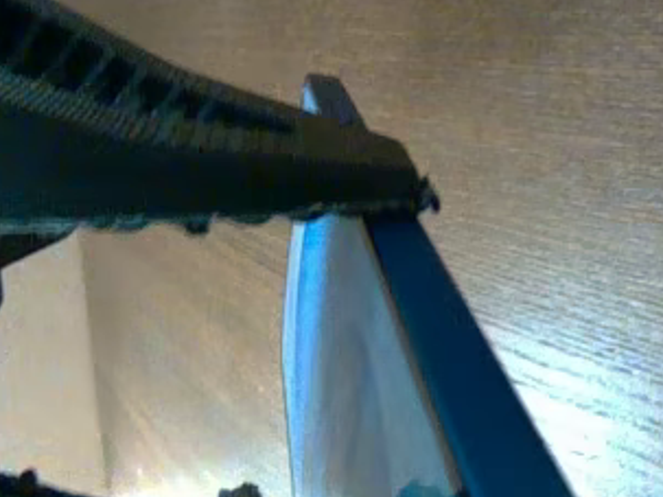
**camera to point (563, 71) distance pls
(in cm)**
Estimated at 20.0 centimetres.

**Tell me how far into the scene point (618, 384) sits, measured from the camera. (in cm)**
Maybe 19.7 centimetres.

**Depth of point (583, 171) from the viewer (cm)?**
19.9 centimetres or so.

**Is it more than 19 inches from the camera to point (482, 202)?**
no

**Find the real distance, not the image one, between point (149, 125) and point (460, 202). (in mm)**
Roughly 182 millimetres.

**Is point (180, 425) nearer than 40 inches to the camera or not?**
yes

